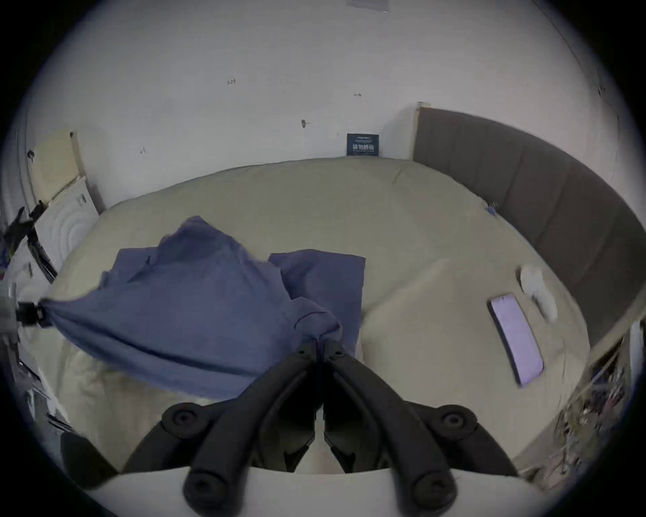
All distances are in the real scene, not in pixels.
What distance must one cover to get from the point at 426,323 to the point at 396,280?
0.275 feet

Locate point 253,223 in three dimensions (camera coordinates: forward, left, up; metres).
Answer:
(0.444, 0.171, 0.086)

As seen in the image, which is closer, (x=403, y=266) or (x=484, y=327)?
(x=484, y=327)

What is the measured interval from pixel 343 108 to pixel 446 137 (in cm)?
51.6

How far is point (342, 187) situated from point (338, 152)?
501 millimetres

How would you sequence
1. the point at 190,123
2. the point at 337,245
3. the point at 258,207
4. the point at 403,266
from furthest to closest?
the point at 190,123 → the point at 258,207 → the point at 337,245 → the point at 403,266

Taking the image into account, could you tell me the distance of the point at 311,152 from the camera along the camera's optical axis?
2.988 feet

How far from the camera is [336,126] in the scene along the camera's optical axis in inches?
32.70

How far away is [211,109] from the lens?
65.9 centimetres

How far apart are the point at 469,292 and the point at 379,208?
0.285 metres

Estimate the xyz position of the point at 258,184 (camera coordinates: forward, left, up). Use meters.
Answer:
(0.668, 0.247, 0.282)

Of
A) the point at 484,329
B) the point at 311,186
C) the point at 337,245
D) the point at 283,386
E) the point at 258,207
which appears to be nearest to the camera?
the point at 283,386

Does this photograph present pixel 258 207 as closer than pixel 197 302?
No

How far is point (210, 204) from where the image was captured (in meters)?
0.584

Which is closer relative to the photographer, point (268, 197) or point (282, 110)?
point (268, 197)

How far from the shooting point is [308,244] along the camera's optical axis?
0.365 m

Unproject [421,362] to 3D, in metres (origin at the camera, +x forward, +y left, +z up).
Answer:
(0.193, -0.121, -0.127)

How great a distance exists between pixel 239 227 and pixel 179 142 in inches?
33.96

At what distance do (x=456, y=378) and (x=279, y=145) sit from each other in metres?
1.080

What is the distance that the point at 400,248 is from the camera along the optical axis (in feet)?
1.105

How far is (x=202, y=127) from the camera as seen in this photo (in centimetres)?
70.9

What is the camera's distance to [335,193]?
53.2cm

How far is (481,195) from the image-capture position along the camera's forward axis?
0.459 metres
